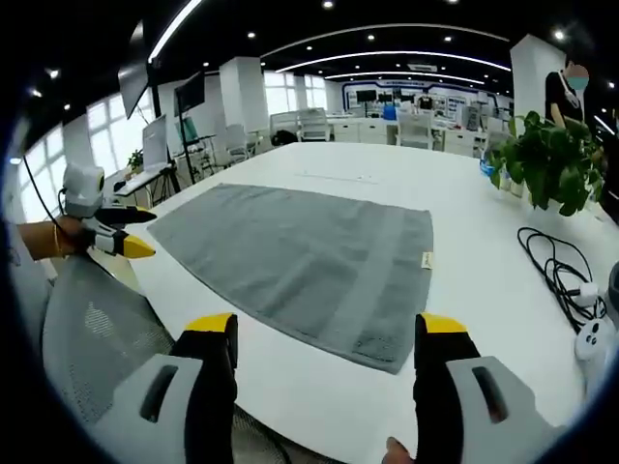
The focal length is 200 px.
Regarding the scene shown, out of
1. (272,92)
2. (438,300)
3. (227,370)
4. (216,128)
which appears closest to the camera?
(227,370)

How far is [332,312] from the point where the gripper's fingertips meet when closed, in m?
0.115

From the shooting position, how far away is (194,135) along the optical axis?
158.3cm

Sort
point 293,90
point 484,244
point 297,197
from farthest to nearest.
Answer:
point 293,90 → point 297,197 → point 484,244

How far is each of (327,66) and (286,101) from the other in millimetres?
1907

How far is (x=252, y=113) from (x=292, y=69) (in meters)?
2.911

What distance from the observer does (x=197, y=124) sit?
12.381 feet

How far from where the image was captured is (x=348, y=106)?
6.117 meters

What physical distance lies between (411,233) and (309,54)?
6.002m

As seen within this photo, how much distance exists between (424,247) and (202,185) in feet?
2.740

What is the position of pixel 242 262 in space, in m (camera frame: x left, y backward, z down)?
(0.131, -0.322, 0.061)

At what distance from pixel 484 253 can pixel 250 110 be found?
193.00 inches

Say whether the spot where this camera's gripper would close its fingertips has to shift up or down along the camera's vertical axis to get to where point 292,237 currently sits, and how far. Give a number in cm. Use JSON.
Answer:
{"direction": "up", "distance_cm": 3.5}

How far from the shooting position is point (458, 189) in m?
0.494

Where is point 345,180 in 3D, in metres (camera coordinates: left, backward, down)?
(-0.075, -0.597, -0.137)

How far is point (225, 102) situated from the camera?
12.242 ft

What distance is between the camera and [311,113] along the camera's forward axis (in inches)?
109.99

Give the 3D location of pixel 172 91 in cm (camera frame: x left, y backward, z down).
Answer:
(351.8, -308.8, -321.0)

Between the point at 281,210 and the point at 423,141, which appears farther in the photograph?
the point at 423,141

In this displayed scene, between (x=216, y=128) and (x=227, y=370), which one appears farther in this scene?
(x=216, y=128)

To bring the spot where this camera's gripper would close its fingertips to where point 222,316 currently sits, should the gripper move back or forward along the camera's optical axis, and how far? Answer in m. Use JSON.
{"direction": "back", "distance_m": 0.033}

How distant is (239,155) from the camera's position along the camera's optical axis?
313.5 cm

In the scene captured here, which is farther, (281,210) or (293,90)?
(293,90)

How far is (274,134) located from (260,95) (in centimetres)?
236.2

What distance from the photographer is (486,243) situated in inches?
11.59

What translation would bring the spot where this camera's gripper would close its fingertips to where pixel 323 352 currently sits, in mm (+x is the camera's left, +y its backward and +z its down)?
(8, -61, 79)

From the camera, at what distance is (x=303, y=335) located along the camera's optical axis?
0.680 feet
